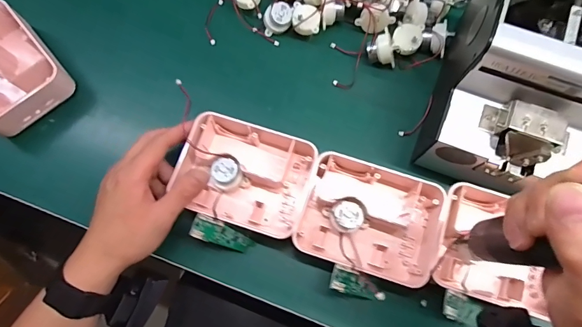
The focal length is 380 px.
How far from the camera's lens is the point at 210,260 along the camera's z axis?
373 mm

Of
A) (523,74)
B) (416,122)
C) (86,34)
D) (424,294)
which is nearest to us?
(523,74)

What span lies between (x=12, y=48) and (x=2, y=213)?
86.6cm

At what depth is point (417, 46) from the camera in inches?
16.31

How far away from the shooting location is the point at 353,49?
437 millimetres

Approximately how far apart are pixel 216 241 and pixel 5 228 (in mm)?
1065

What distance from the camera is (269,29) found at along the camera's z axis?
1.443 ft

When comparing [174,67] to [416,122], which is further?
[174,67]

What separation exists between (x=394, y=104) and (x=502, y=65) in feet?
0.45

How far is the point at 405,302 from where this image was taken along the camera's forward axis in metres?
0.37

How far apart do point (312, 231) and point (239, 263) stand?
0.08 meters

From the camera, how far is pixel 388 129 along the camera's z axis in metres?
0.42

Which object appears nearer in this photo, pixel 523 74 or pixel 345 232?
pixel 523 74

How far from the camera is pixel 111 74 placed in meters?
0.48

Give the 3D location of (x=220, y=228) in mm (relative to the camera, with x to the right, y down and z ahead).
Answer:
(-68, 63, 364)

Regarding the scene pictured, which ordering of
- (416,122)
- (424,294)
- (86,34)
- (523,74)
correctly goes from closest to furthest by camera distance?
1. (523,74)
2. (424,294)
3. (416,122)
4. (86,34)

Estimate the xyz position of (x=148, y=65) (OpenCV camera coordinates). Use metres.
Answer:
(-0.190, -0.131, 0.505)

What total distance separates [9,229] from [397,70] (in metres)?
1.20

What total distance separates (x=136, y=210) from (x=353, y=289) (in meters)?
0.21

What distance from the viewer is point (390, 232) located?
37.2 centimetres

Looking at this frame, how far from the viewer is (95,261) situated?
327mm

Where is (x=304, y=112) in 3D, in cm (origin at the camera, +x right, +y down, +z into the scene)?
(1.5, -5.9, 43.8)

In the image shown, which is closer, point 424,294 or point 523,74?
point 523,74
